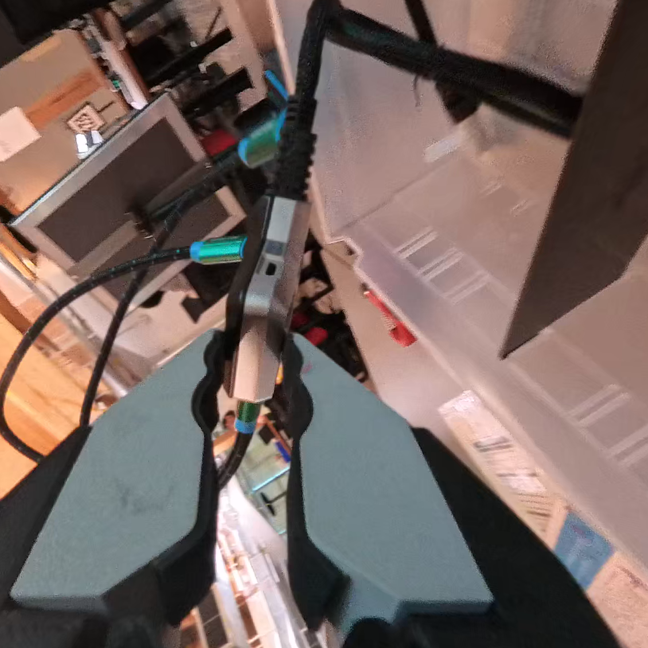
[INFO] the spot at (494, 7) distance from the silver HDMI switch at (271, 282): 20.9 cm
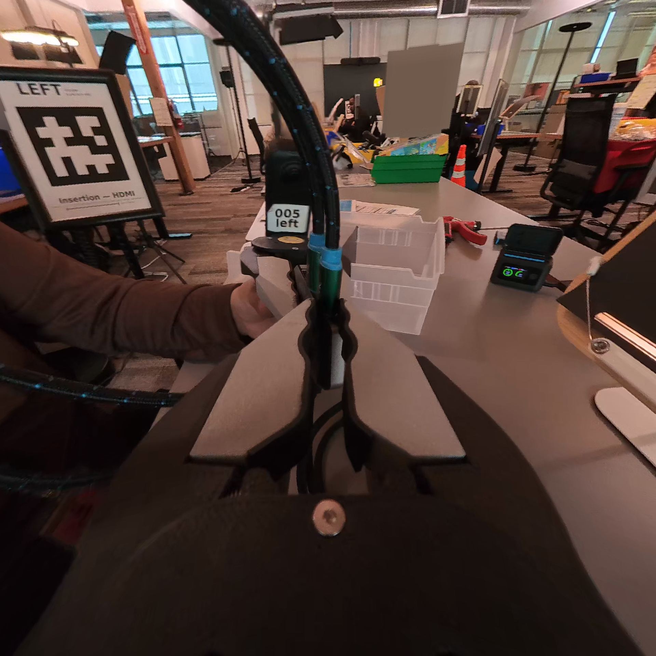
[INFO] the spot at (123, 434) distance from the lit screen at (515, 273): 67.1 cm
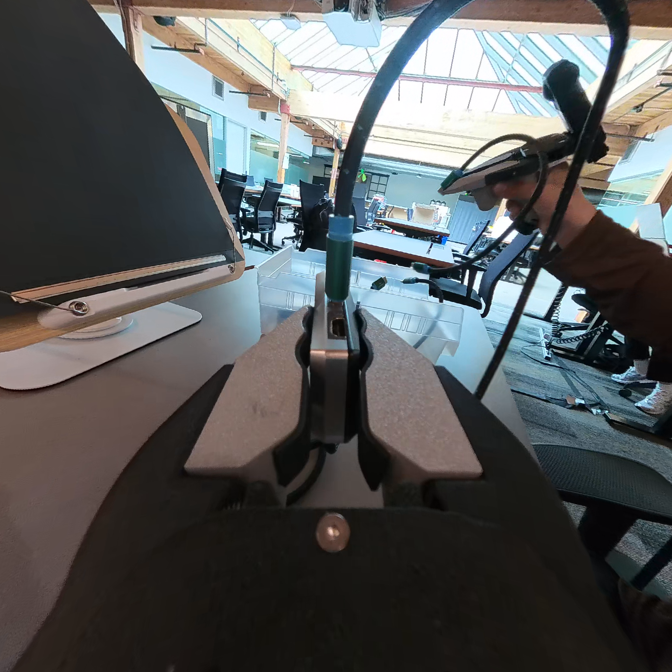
[INFO] the table at (91, 454) distance from the switch at (329, 378): 22.4 cm
